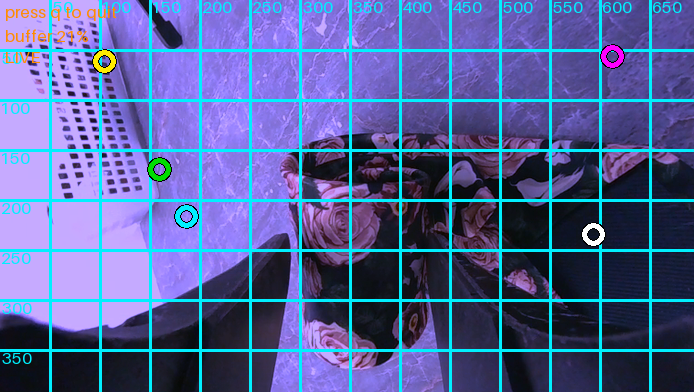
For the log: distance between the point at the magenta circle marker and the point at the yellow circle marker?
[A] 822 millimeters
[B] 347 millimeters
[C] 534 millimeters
C
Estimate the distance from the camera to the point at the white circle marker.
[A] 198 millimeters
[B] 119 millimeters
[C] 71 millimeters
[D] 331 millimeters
B
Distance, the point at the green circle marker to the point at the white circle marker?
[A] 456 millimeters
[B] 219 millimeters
A
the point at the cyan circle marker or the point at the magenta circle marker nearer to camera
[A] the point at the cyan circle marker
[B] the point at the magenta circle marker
B
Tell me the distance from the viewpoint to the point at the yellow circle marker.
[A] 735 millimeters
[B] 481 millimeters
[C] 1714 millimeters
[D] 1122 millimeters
B
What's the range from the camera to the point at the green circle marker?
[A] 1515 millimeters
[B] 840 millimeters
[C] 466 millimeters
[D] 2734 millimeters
C
